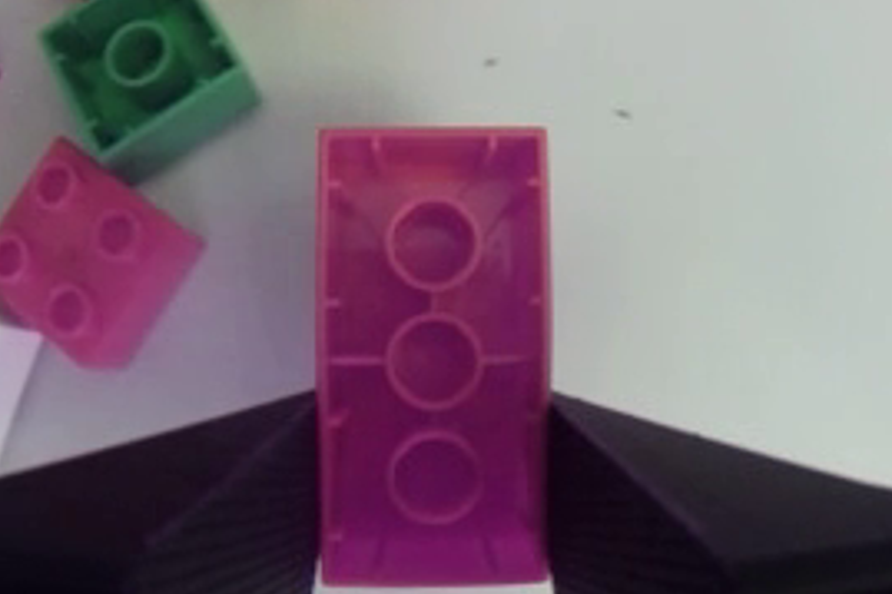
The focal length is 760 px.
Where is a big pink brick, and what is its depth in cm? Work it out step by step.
Position in the image: (432, 300)
Endpoints: (434, 131), (434, 585)
Span in pixels = 585 − 131 = 454 px
True span ≈ 6.3 cm
Distance from the camera = focal length × true span ÷ span in pixels = 760 × 6.3 ÷ 454 = 10.5 cm
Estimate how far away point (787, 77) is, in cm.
15.6
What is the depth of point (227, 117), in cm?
14.1
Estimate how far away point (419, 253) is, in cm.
10.4
